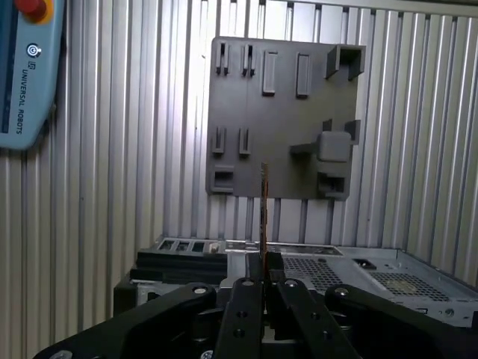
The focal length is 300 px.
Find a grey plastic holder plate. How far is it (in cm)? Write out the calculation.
Location: (276, 90)
Endpoints: (280, 196), (288, 42)
Apparent size = √((288 − 280)² + (196 − 42)²) = 154 px
Physical size ≈ 21.3 cm
Distance = focal length × physical size ÷ apparent size = 300 × 21.3 ÷ 154 = 41.5 cm
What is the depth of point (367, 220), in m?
0.43
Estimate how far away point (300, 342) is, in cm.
8.5
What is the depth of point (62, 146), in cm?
40.7
